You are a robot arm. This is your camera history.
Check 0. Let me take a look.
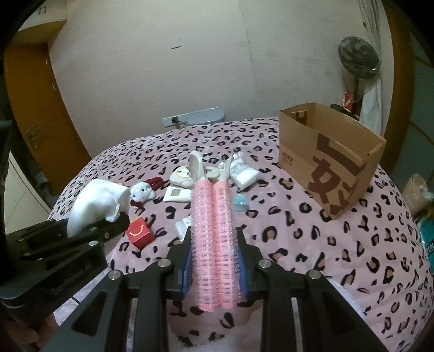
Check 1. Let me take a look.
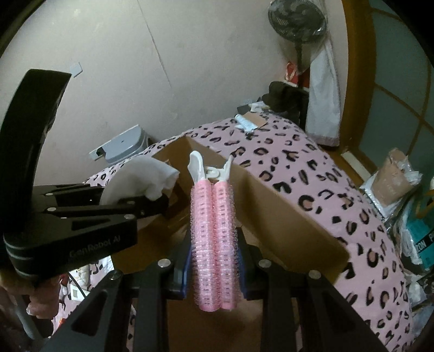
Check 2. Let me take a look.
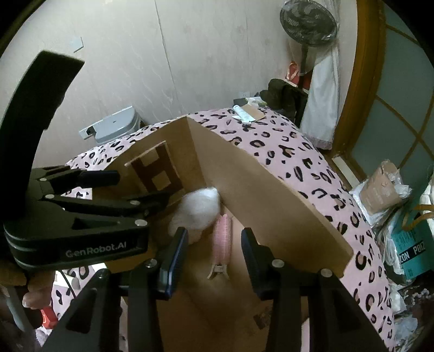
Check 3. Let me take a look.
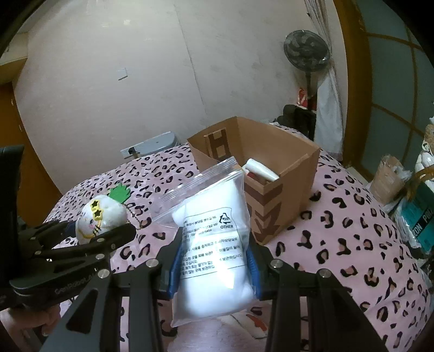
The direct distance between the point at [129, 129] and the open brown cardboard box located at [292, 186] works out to 138.9 centimeters.
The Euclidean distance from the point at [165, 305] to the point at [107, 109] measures 144.8 centimeters.
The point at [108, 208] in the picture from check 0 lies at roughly 11.9 centimeters from the camera.
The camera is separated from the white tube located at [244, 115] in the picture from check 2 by 49.4 centimeters.
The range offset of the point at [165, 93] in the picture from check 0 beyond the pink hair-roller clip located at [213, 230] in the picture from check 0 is 110.5 centimeters.
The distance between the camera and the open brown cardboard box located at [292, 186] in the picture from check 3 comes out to 24.2 centimeters.
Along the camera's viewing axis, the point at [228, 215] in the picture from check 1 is 10.0 centimeters out.
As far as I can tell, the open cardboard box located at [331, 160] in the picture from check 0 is 24.4 centimeters from the camera.
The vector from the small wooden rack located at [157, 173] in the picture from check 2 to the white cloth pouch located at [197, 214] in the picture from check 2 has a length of 7.9 centimeters.
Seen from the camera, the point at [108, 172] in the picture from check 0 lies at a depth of 60.2 centimeters.
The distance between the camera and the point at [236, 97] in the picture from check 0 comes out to 119.4 centimeters.
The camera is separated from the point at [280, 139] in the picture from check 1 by 42.6 centimeters.
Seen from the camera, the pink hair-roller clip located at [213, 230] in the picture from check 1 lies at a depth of 9.6 centimeters.
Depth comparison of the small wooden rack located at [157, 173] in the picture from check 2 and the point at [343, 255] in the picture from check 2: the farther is the small wooden rack located at [157, 173] in the picture from check 2.
